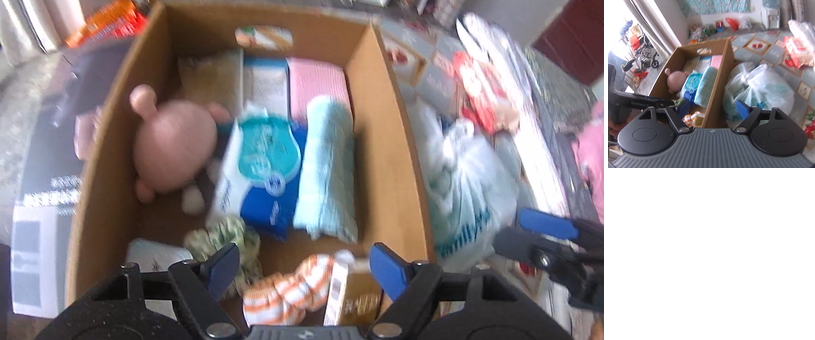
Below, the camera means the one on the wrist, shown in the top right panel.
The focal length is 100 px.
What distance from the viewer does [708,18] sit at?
1553 millimetres

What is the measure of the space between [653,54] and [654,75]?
452 millimetres

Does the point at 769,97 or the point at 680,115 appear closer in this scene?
the point at 680,115

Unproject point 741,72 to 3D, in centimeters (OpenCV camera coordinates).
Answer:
(8.3, -1.9, 26.8)

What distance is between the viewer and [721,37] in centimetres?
146.4

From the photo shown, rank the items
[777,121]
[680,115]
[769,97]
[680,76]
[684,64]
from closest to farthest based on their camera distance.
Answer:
[777,121], [680,115], [769,97], [680,76], [684,64]

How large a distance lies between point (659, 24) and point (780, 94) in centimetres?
167.0

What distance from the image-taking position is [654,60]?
151.6 cm

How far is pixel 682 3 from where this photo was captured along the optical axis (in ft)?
4.280

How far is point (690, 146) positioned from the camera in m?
0.041

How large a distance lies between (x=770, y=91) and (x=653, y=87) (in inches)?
15.91

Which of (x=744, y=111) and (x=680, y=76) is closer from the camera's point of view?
(x=744, y=111)

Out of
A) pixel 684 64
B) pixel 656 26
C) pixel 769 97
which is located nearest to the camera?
pixel 769 97

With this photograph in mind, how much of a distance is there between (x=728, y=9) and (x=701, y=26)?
1.995 ft

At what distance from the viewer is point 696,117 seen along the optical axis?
0.855 ft

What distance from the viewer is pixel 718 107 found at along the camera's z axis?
0.251 metres

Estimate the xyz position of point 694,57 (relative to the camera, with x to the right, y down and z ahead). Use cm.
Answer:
(-9.7, -11.4, 49.4)

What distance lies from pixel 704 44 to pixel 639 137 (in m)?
0.419

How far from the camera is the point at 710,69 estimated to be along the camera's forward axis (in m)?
0.337

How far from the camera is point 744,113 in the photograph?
0.099 m

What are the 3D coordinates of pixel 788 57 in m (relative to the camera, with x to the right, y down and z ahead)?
(0.351, -0.099, 0.336)

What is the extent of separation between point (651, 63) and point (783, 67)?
6.103 feet

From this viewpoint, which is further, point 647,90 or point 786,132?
point 647,90
